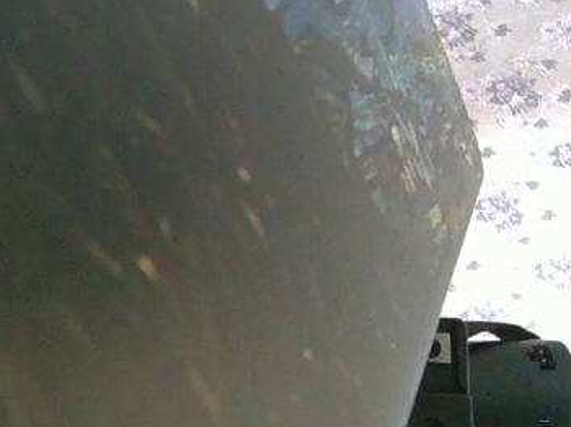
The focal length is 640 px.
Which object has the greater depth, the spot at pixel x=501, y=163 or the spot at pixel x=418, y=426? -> the spot at pixel x=501, y=163
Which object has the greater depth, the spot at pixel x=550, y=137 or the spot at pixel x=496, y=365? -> the spot at pixel x=550, y=137
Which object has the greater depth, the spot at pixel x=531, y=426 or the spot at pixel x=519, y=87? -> the spot at pixel x=519, y=87
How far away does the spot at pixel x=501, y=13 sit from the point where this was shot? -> 24.3 in
